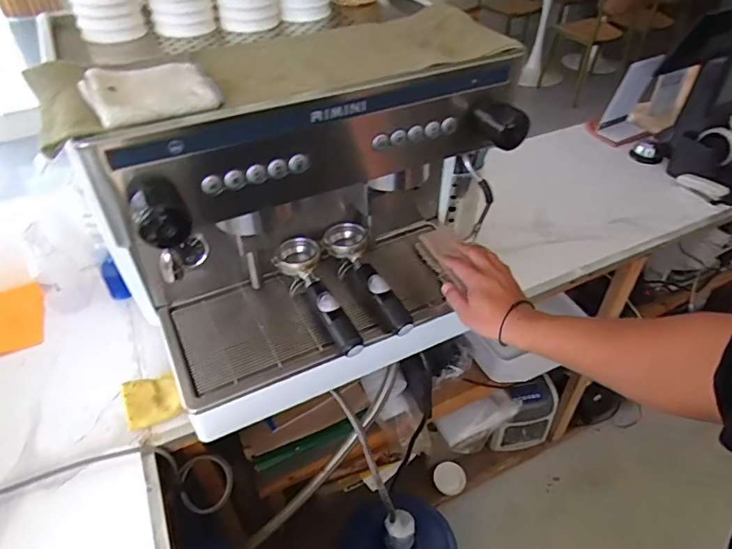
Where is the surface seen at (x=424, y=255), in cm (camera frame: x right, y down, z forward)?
(9.9, -3.2, 84.6)

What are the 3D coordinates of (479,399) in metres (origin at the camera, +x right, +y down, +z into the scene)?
(0.278, 0.307, 1.238)

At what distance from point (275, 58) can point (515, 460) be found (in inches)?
51.63

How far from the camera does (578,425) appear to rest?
1569mm

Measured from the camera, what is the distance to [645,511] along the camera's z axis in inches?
53.02

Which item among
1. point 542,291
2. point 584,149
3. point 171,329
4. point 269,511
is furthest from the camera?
point 584,149

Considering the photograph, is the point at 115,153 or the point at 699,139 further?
the point at 699,139

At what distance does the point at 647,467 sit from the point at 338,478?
0.878 meters

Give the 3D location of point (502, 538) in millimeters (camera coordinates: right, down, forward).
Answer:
(371, 714, 1364)

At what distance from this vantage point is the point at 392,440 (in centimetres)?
110.7

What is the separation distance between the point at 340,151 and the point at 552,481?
3.914 feet

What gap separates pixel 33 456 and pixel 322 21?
0.742m

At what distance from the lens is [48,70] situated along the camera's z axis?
1.785 ft

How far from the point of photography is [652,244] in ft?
3.507

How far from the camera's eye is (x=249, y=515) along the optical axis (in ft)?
3.629

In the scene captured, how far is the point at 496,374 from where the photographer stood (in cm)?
121.9

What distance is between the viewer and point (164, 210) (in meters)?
0.468

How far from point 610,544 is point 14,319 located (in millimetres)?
1478

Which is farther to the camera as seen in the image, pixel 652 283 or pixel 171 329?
pixel 652 283

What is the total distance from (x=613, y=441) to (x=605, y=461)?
0.077m

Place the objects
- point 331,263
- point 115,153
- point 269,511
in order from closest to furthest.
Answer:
point 115,153 → point 331,263 → point 269,511

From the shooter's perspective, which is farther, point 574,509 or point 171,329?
point 574,509

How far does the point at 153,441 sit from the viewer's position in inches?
28.59
